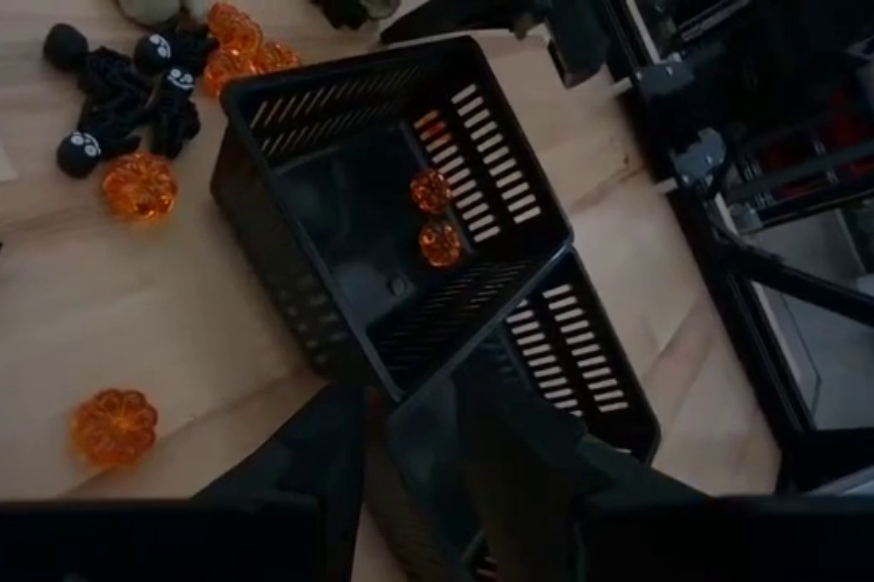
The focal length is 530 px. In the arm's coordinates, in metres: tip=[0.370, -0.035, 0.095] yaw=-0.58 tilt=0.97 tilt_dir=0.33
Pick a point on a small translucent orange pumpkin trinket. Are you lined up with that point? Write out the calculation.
Small translucent orange pumpkin trinket: pixel (117, 417)
Spot straight below the gripper: (207, 429)
Error right in the image ≈ -0.031 m
Error up in the image ≈ 0.000 m
Image right, in the arm's axes = (cos(yaw), sin(yaw)) = (cos(-0.58), sin(-0.58)) = (0.836, -0.548)
Image up, in the arm's axes = (-sin(yaw), cos(yaw)) = (0.548, 0.836)
Move = error right · image right + error up · image up = -0.031 · (0.836, -0.548) + 0.000 · (0.548, 0.836) = (-0.026, 0.017) m
Target = tip + move = (0.370, -0.035) + (-0.026, 0.017) = (0.344, -0.018) m
Length of the move = √((-0.026)² + 0.017²) = 0.031 m
Lined up (within 0.02 m)? 0.031 ≥ 0.02, so no
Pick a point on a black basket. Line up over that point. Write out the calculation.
Black basket: pixel (352, 122)
Spot straight below the gripper: (207, 429)
Error right in the image ≈ 0.045 m
Error up in the image ≈ 0.139 m
Image right, in the arm's axes = (cos(yaw), sin(yaw)) = (cos(-0.58), sin(-0.58)) = (0.836, -0.548)
Image up, in the arm's axes = (-sin(yaw), cos(yaw)) = (0.548, 0.836)
Move = error right · image right + error up · image up = 0.045 · (0.836, -0.548) + 0.139 · (0.548, 0.836) = (0.114, 0.092) m
Target = tip + move = (0.370, -0.035) + (0.114, 0.092) = (0.484, 0.057) m
Length of the move = √(0.114² + 0.092²) = 0.146 m
Lined up to begin with (within 0.02 m)? 0.146 ≥ 0.02, so no
